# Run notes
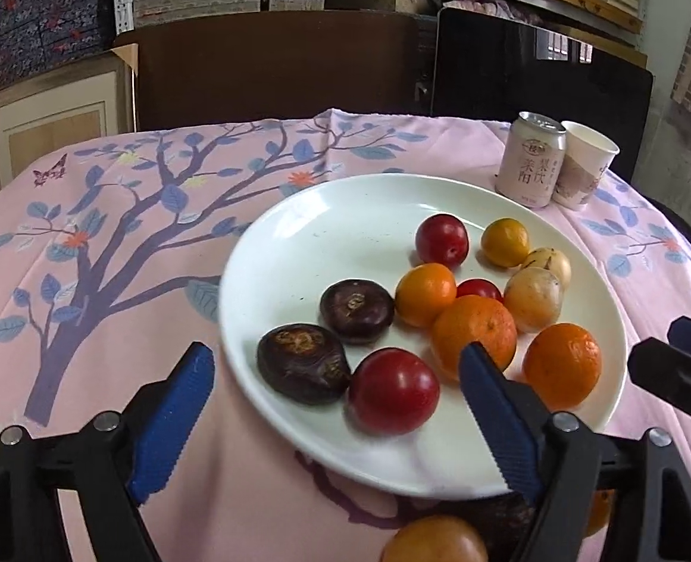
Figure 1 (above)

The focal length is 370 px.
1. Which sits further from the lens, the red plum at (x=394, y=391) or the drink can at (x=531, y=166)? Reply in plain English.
The drink can is farther.
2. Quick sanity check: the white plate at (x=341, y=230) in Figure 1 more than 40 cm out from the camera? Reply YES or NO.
NO
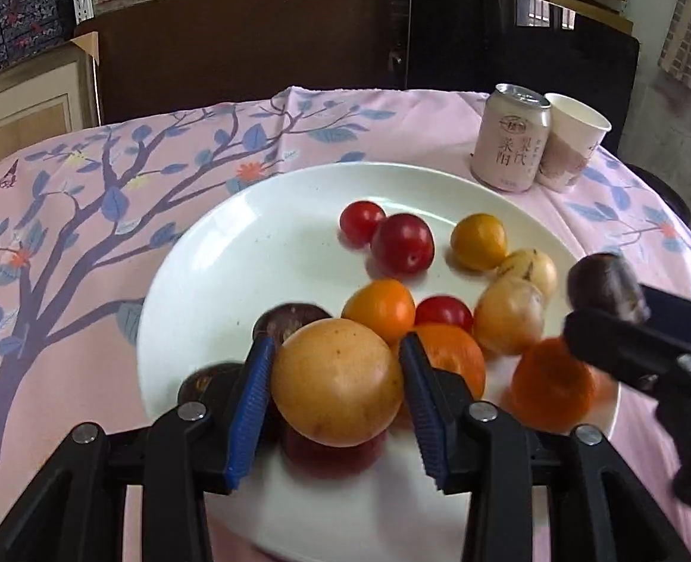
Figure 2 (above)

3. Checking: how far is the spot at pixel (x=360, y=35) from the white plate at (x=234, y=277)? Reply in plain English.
I get 93 cm.
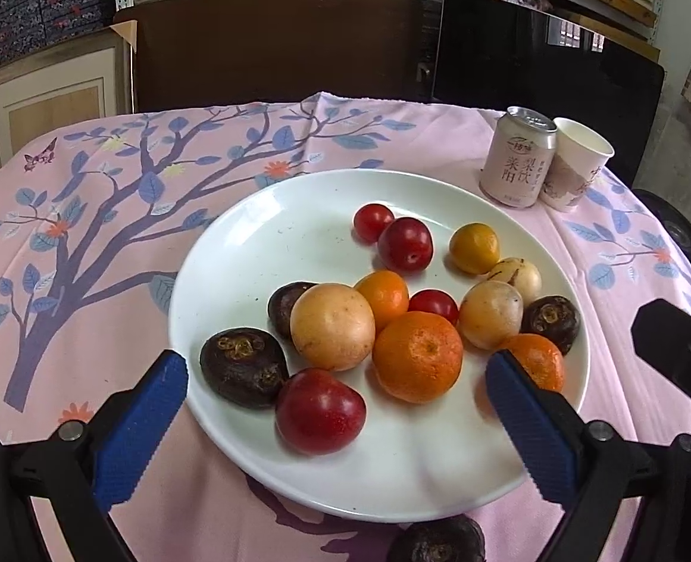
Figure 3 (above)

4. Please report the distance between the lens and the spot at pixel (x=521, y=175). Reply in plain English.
Somewhere near 32 cm.
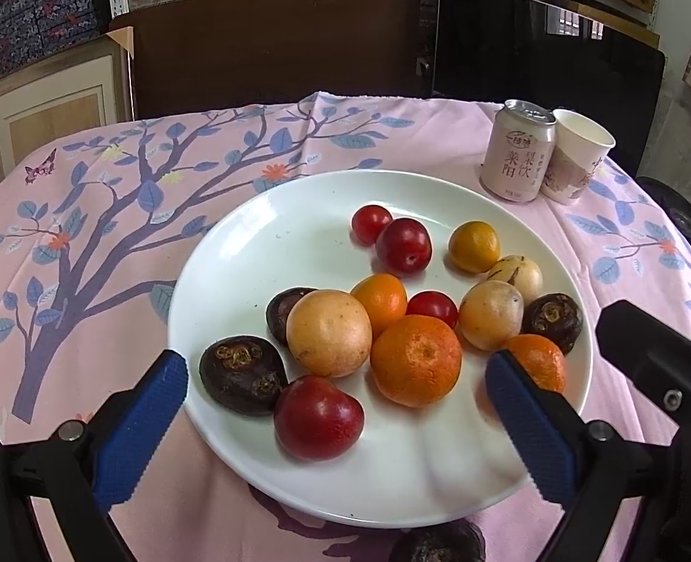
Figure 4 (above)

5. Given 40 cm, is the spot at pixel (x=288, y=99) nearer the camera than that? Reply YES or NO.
NO
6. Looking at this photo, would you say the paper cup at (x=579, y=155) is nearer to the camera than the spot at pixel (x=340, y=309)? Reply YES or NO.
NO
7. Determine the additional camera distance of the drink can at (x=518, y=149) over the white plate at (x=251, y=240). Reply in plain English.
Something like 4 cm.
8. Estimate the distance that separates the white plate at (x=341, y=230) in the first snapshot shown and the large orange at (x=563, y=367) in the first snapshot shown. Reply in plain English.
That's roughly 19 cm.
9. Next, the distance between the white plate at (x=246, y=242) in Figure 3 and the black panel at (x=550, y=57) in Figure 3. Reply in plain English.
112 cm or so.
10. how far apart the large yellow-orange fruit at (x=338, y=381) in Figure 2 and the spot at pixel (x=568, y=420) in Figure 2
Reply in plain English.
Straight line: 11 cm.
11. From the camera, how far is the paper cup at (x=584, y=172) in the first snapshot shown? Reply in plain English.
It's about 32 cm away.
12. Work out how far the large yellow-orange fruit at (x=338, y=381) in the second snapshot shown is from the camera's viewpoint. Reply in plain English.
Its depth is about 10 cm.
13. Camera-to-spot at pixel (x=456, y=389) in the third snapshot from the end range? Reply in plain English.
I'd say 9 cm.
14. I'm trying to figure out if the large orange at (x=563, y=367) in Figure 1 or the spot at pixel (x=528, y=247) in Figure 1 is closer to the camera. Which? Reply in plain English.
The large orange at (x=563, y=367) in Figure 1 is nearer.
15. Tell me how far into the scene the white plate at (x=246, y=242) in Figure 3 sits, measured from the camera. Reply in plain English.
Estimated at 25 cm.
